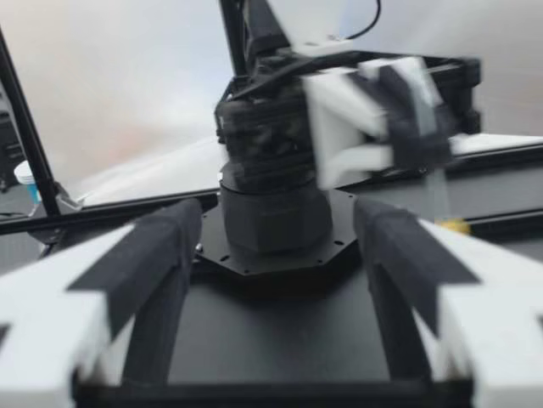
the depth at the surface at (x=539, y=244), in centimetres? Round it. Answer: 60
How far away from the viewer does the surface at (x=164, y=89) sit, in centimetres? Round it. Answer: 80
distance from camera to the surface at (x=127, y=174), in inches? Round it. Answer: 34
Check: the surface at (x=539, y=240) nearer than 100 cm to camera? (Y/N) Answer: Y
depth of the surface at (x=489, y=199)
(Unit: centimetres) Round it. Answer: 71
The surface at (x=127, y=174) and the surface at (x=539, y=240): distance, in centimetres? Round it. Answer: 59
